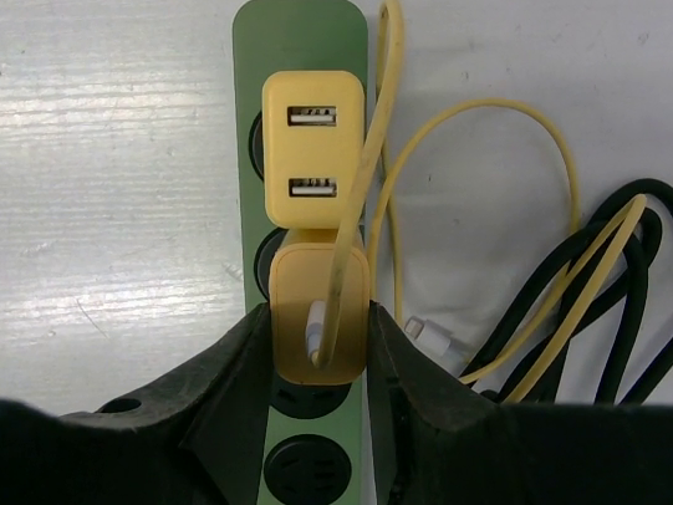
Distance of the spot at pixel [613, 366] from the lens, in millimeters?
~199 millimeters
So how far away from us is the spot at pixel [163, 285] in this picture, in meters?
~0.210 meters
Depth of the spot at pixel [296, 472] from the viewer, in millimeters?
~201 millimeters
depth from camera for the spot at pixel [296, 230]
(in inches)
~5.4 inches
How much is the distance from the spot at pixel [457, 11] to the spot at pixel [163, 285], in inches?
~6.4 inches
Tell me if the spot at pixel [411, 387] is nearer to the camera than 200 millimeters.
yes
